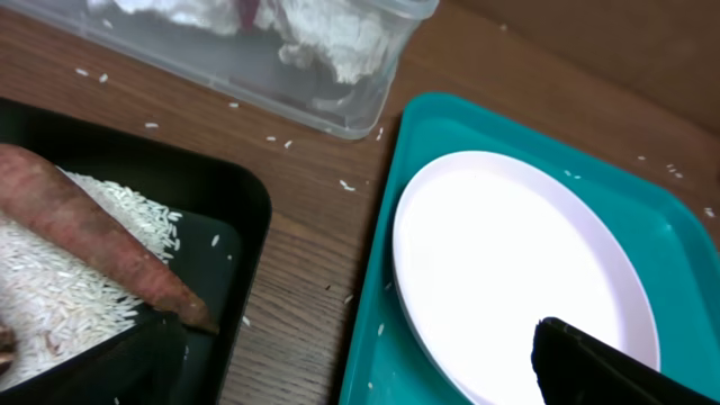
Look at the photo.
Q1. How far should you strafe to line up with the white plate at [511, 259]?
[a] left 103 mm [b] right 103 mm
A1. [b] right 103 mm

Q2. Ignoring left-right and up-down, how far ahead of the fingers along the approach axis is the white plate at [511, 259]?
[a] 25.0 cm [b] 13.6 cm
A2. [b] 13.6 cm

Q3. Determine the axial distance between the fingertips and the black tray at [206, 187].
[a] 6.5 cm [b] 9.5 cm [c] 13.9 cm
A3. [b] 9.5 cm

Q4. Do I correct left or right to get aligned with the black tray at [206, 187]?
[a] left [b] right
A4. [a] left

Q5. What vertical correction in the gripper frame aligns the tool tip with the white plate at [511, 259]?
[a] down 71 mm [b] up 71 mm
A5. [a] down 71 mm

